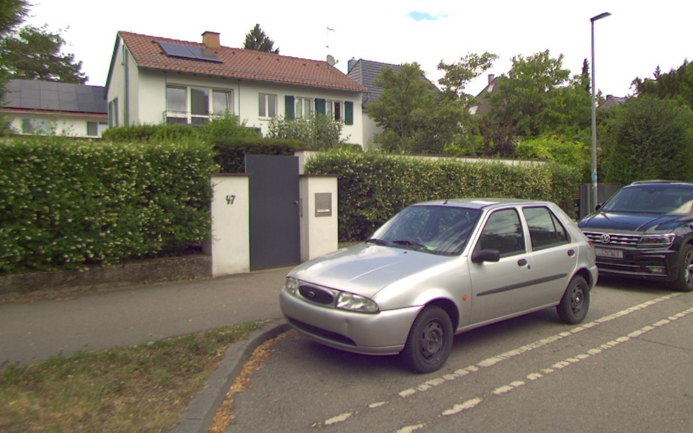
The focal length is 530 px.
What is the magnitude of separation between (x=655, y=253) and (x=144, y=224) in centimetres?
719

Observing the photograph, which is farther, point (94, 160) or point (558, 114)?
point (558, 114)

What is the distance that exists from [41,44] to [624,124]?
56.8 ft

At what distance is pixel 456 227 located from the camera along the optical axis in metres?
6.36

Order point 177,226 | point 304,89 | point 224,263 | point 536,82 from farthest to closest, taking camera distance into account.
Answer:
1. point 536,82
2. point 304,89
3. point 224,263
4. point 177,226

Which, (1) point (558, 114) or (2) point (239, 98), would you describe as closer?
(2) point (239, 98)

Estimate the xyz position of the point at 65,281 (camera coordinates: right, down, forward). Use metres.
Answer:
(-3.40, 0.75, 6.62)

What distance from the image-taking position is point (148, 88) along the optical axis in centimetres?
2203

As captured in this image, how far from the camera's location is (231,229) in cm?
799

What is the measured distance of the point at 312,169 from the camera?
984 centimetres

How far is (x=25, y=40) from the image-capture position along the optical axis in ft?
32.4

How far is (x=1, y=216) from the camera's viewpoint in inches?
249

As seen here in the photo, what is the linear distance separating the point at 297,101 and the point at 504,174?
15.8m

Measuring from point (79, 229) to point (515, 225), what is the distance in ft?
17.4

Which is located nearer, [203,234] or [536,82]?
[203,234]

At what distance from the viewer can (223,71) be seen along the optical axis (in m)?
23.3

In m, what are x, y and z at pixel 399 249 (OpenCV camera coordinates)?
(0.49, 0.29, 4.88)

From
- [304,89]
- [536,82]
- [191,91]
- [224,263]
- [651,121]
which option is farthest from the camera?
[536,82]

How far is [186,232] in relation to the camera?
7.54 meters

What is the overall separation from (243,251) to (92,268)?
209 centimetres

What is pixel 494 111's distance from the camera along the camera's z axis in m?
43.0

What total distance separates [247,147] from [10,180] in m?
4.69

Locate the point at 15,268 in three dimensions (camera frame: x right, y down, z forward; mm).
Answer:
(-3856, 578, 6391)
